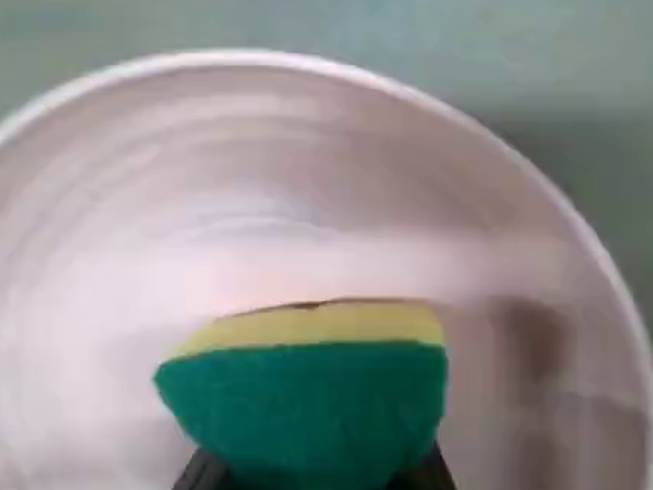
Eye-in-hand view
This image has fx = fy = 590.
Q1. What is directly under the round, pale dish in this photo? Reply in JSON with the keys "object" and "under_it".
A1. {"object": "round pale dish", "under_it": "greenish-grey surface"}

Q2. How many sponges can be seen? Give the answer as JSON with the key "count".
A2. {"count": 1}

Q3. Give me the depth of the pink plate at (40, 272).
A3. ~167 mm

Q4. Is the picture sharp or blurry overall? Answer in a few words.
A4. Somewhat blurry

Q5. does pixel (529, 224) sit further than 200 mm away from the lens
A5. no

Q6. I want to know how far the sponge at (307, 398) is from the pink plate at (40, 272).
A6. ~91 mm

